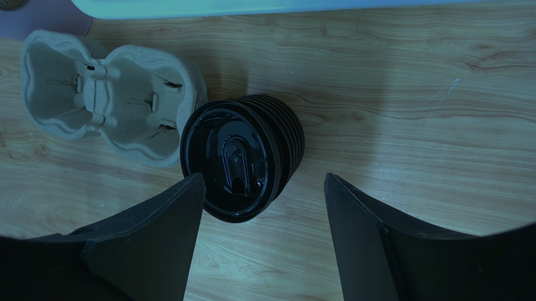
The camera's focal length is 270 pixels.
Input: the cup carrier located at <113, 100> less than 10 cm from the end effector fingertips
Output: No.
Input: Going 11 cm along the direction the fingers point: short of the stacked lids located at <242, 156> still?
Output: No.
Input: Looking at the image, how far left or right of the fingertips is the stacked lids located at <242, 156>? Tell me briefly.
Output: Close to 1.6 cm left.
